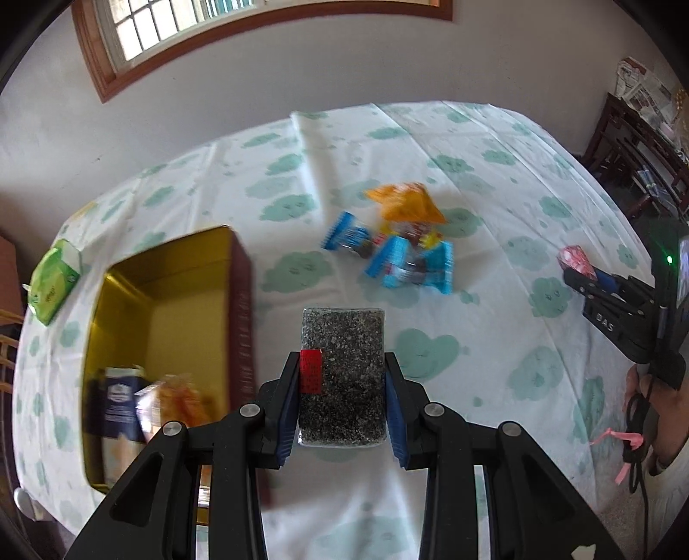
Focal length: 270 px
Tell me how far it is between the orange-toned packet located at (181, 400) and point (446, 370). [mm] A rough figure will do.
=> 204 mm
Tell me if the orange packet located at (405, 202) is nearer to the camera than 100 mm. Answer yes or no.
=> no
Compute the depth of the open gold-lined tin located at (172, 301) in camera coordinates. [mm] A rough figure will do.
=> 238 mm
Is the gap between the camera and the orange-toned packet located at (181, 400) smaller than 300 mm? Answer yes or no.
=> yes
Camera-to-point (446, 370) range (mm)? A rough figure will do.
=> 186 mm
